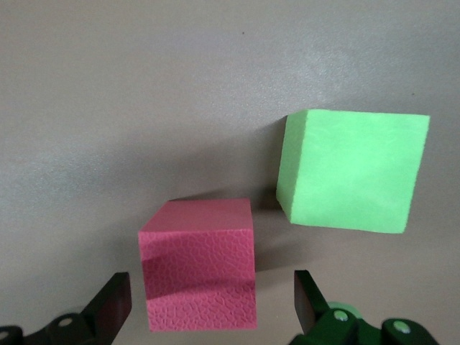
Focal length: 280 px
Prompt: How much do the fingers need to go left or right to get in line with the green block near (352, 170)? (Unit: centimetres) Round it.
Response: 7 centimetres right.

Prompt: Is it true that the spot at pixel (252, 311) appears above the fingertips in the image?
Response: No.

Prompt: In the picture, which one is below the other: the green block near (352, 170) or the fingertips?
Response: The fingertips.

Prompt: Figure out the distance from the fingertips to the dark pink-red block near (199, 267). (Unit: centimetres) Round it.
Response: 3 centimetres.

